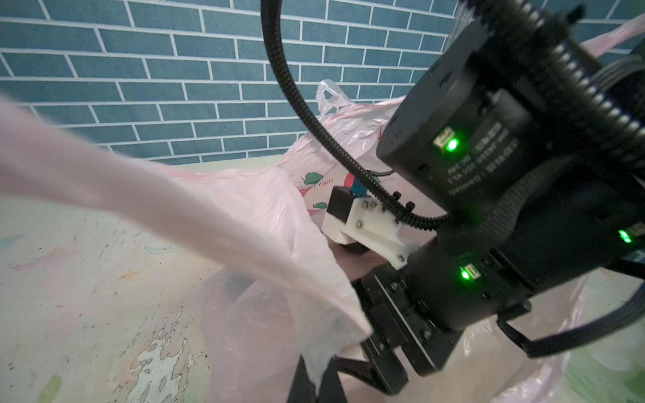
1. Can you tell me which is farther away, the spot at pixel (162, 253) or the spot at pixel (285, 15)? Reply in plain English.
For the spot at pixel (162, 253) versus the spot at pixel (285, 15), the deeper object is the spot at pixel (285, 15).
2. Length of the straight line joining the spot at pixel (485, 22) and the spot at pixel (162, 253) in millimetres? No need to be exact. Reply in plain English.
The spot at pixel (485, 22) and the spot at pixel (162, 253) are 433 mm apart.
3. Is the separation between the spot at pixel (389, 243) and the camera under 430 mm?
Yep
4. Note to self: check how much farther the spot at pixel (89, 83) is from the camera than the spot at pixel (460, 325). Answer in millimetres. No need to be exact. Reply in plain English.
The spot at pixel (89, 83) is more remote from the camera than the spot at pixel (460, 325) by 331 mm.
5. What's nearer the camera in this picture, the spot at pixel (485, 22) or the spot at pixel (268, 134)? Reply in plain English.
Of the spot at pixel (268, 134) and the spot at pixel (485, 22), the one nearer the lens is the spot at pixel (485, 22).
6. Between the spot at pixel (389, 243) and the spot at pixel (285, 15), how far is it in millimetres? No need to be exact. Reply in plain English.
Going straight from the spot at pixel (285, 15) to the spot at pixel (389, 243) covers 588 mm.
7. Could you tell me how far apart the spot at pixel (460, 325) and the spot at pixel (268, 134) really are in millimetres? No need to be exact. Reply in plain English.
The real-world distance between the spot at pixel (460, 325) and the spot at pixel (268, 134) is approximately 642 mm.
